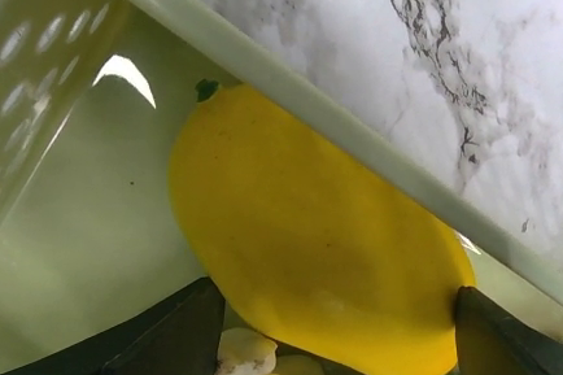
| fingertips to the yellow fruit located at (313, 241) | 27 millimetres |
